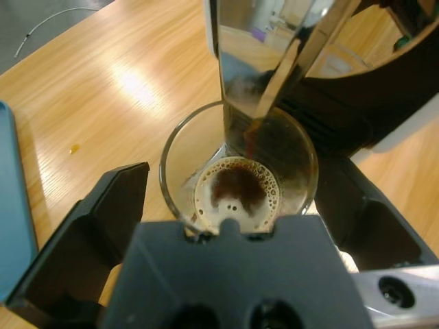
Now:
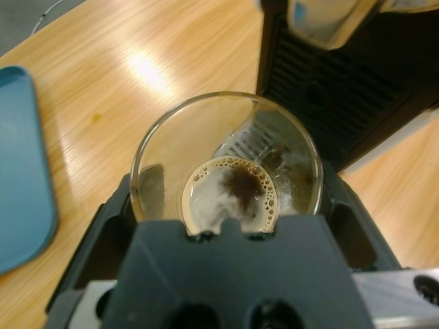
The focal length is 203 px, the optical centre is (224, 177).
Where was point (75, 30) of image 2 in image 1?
[55, 61]
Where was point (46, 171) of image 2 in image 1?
[25, 205]
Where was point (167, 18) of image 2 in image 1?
[145, 47]
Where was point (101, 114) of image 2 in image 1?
[81, 144]
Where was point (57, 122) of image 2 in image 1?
[37, 154]
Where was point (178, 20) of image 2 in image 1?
[156, 49]
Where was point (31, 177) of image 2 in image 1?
[10, 212]
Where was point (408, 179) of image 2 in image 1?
hidden
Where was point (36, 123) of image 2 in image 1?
[15, 156]
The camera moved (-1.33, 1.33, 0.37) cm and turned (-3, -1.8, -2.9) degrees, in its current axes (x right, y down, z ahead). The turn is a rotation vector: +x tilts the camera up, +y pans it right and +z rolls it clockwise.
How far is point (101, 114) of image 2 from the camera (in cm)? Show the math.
Match in image 1: (81, 144)
Lens distortion: small
Corrected for the turn = (81, 144) rotated by (3, 1.8, 2.9) degrees = (91, 127)
Parallax in y = 127 - 114 = 13 px
Pixels from centre = 127 - 177 = -50 px
Depth = (focal length × move down - pixels from centre × move ahead) / parallax = (203 × 1.33 - (-50) × 0.37) / 13 = (269.99 - (-18.5)) / 13 = 288.49 / 13 = 22.2 cm
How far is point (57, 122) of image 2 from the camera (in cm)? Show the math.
Match in image 1: (37, 154)
Lens distortion: small
Corrected for the turn = (37, 154) rotated by (3, 1.8, 2.9) degrees = (49, 135)
Parallax in y = 135 - 122 = 13 px
Pixels from centre = 135 - 177 = -42 px
Depth = (focal length × move down - pixels from centre × move ahead) / parallax = (203 × 1.33 - (-42) × 0.37) / 13 = (269.99 - (-15.54)) / 13 = 285.53 / 13 = 22.0 cm
